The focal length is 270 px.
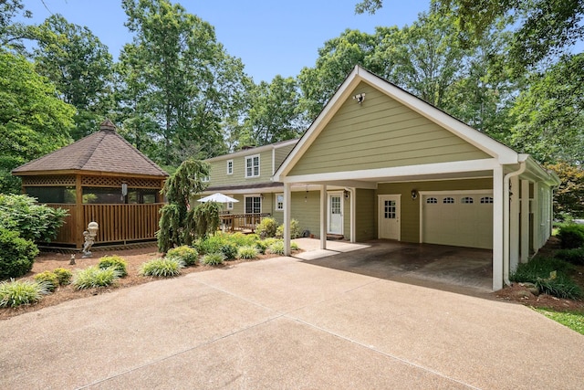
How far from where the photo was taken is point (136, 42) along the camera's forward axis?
26.9 metres

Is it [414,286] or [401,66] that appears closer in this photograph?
[414,286]

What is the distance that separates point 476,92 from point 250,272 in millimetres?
23431

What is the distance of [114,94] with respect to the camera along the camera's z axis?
27.4m

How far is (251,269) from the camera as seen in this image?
25.3ft

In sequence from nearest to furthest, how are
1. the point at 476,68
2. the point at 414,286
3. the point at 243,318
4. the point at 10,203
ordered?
the point at 243,318
the point at 414,286
the point at 10,203
the point at 476,68

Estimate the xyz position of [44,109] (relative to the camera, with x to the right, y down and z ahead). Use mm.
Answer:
(-12602, -4363, 13906)

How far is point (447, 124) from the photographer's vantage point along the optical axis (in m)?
6.12

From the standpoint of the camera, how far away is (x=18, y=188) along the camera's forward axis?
1265cm

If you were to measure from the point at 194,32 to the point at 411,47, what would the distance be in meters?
21.0

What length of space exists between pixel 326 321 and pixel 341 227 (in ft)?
31.4

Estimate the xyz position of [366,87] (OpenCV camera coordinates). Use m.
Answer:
(2.13, -3.08, 7.81)

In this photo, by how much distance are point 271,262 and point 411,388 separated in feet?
20.5

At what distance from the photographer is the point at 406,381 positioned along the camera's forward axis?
2.87 m

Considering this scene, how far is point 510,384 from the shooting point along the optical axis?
280cm

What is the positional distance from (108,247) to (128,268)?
389 cm

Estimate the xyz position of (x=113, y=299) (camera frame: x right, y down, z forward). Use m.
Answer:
(-3.53, 2.06, 5.40)

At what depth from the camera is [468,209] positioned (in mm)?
11148

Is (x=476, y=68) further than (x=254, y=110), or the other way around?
(x=254, y=110)

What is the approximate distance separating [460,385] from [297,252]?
763 centimetres

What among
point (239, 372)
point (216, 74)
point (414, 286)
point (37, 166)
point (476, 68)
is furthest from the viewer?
point (216, 74)

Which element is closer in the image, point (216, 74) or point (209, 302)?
point (209, 302)

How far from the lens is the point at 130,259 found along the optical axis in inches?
344
